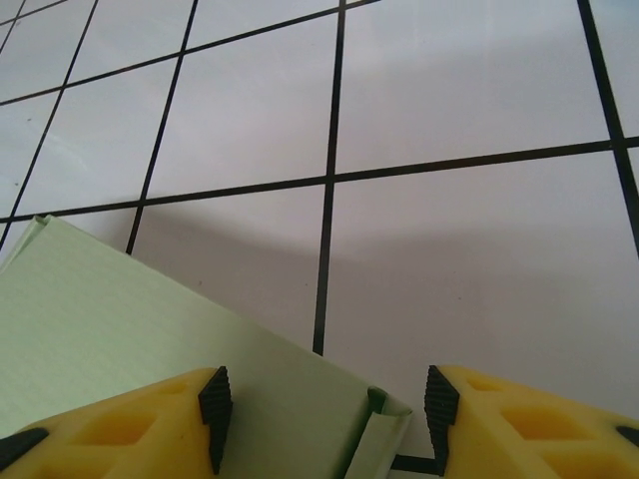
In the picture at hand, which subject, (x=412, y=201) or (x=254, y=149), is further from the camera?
(x=254, y=149)

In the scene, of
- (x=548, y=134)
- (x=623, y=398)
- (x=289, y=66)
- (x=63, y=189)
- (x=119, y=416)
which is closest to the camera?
(x=119, y=416)

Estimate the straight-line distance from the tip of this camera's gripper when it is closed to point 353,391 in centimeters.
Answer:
0.7

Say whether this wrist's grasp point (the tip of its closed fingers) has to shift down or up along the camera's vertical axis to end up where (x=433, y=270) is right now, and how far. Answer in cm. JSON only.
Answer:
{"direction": "up", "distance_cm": 2.5}

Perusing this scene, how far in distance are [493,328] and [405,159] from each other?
7.0 cm

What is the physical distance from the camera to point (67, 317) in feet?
0.429

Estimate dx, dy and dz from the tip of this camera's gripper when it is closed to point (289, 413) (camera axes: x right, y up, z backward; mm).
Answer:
(-9, -7, -3)

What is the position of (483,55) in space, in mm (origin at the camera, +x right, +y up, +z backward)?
(67, 76, -158)

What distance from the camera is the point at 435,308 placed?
129 millimetres

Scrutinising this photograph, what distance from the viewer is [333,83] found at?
0.594 ft

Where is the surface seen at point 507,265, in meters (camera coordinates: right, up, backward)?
(0.060, -0.007, -0.126)

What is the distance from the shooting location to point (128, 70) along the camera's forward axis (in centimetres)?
24.6

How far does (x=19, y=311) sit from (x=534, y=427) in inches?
6.23

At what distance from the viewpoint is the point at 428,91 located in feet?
0.529

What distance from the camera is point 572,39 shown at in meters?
0.147

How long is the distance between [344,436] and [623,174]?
0.117 metres

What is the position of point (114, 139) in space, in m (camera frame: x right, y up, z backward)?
(-0.118, 0.060, -0.225)

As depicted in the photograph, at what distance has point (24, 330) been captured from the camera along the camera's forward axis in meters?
0.133

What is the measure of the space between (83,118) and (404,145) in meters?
0.205

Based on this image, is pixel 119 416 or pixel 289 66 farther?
pixel 289 66

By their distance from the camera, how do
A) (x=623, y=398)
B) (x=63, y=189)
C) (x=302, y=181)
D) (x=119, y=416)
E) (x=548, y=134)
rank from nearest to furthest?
(x=119, y=416) → (x=623, y=398) → (x=548, y=134) → (x=302, y=181) → (x=63, y=189)

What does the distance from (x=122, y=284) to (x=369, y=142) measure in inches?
4.22

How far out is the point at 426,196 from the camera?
14.4cm

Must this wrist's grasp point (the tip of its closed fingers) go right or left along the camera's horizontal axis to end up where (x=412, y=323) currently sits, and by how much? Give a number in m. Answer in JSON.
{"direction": "right", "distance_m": 0.029}

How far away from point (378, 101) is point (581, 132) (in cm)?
7.6

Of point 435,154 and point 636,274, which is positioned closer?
point 636,274

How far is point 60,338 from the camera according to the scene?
12.8cm
